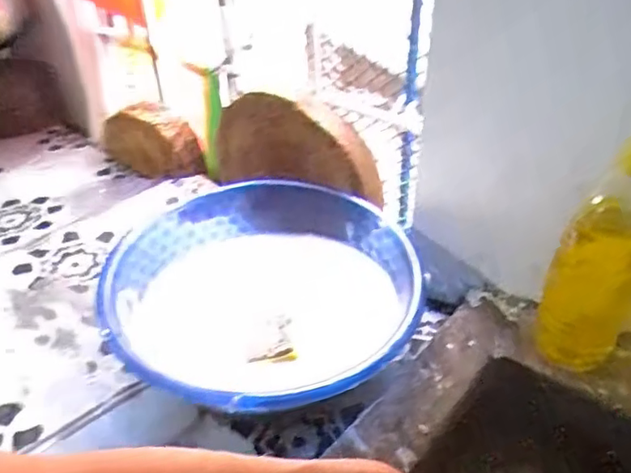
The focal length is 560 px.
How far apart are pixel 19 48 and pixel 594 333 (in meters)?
1.26

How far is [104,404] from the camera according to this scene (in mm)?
604

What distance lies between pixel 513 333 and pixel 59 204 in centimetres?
81.0

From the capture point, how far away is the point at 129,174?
109.6cm

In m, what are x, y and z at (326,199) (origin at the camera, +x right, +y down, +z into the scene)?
(0.014, -0.050, 0.764)

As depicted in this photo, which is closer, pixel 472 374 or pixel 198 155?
pixel 472 374

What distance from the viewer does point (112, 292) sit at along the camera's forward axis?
60.0 cm

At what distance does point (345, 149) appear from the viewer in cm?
74.5

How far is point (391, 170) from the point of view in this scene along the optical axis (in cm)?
82.5

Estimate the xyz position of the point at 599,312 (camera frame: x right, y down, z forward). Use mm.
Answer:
(290, 77, 572)

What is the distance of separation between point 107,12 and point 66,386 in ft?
2.85

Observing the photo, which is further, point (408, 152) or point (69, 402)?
point (408, 152)

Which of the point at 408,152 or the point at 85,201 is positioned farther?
the point at 85,201

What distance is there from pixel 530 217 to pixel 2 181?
0.96 metres

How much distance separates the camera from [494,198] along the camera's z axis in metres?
0.67

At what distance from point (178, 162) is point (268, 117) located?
0.33 meters

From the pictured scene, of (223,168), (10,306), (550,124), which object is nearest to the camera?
(550,124)

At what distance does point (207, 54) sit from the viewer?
3.756 feet

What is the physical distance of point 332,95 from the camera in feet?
2.69

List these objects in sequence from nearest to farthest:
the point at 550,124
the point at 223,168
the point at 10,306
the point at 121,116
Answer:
the point at 550,124 < the point at 10,306 < the point at 223,168 < the point at 121,116

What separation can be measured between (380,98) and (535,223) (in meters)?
0.27

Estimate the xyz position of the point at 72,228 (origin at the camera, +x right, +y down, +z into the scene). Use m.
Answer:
(-0.380, -0.012, 0.887)

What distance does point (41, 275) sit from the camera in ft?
2.63
